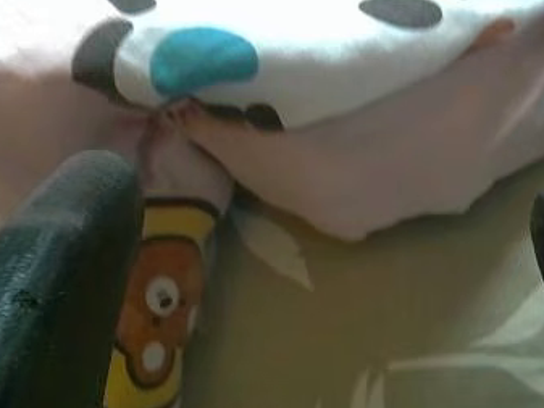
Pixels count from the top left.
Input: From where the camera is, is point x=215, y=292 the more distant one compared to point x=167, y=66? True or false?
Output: True.
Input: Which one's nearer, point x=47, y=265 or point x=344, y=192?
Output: Point x=47, y=265.
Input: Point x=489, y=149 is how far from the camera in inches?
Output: Approx. 9 inches.
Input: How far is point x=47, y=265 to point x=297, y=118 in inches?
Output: Approx. 5 inches.
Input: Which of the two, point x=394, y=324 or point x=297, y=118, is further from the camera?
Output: Point x=394, y=324.
